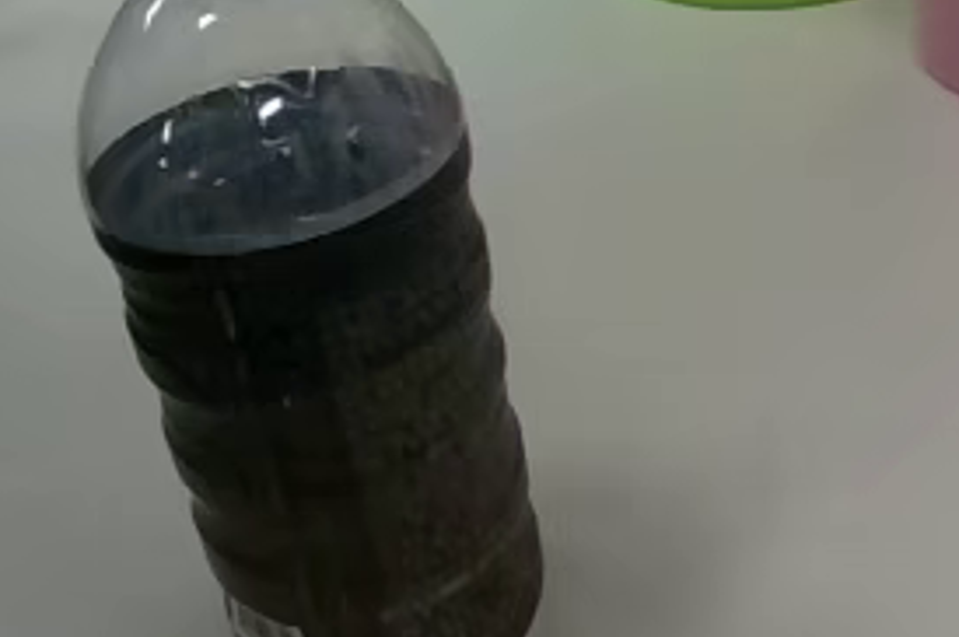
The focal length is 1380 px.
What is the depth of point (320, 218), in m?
0.22
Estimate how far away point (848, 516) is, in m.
0.32
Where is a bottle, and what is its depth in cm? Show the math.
Location: (281, 194)
Edge pixels: (120, 277), (475, 214)
Size in pixels = sqrt((475 - 120)**2 + (277 - 214)**2) = 361 px
True size ~ 6.2 cm
Distance from the camera = focal length * true size / size in pixels = 1380 * 6.2 / 361 = 23.7 cm
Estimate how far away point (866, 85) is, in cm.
50.6
